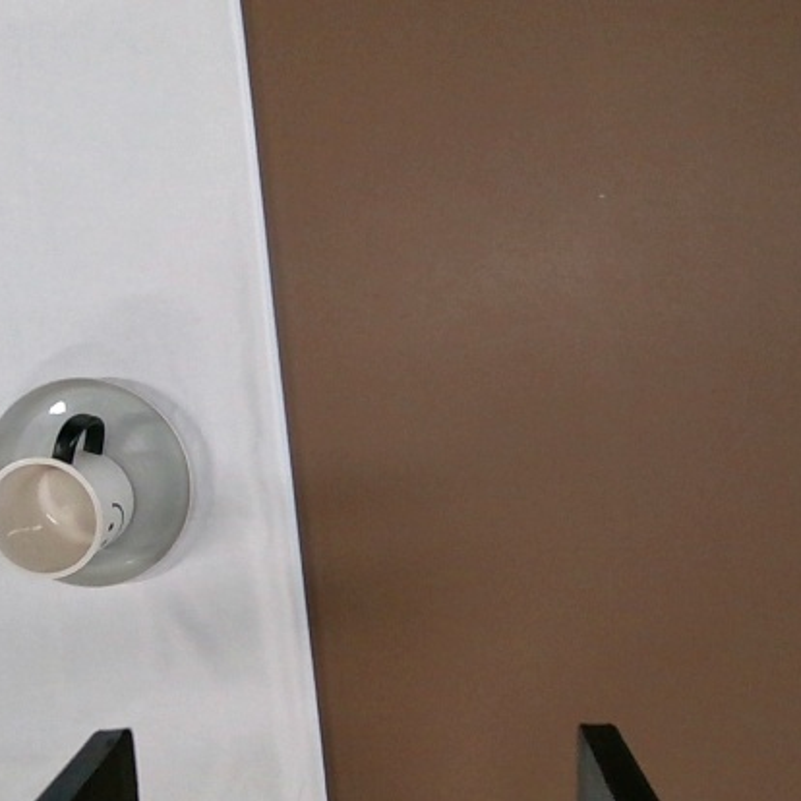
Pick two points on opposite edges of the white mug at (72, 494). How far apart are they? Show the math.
True size ≈ 10.8 cm
Endpoints: (1, 548), (114, 464)
Size in pixels = √((114 − 1)² + (548 − 464)²) = 141 px
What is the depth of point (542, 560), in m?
0.67
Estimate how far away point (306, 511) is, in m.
0.67
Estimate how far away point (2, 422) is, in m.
0.65
